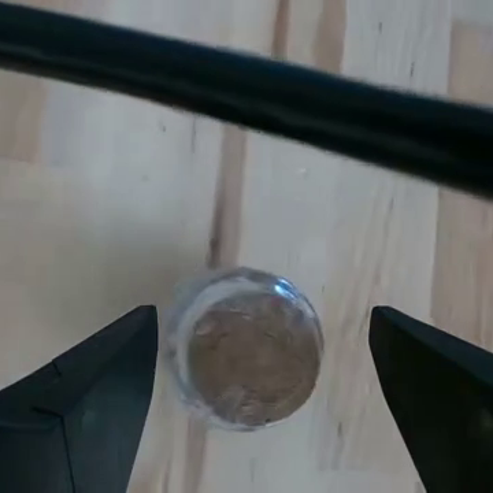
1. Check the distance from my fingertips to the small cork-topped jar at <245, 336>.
0.011 meters
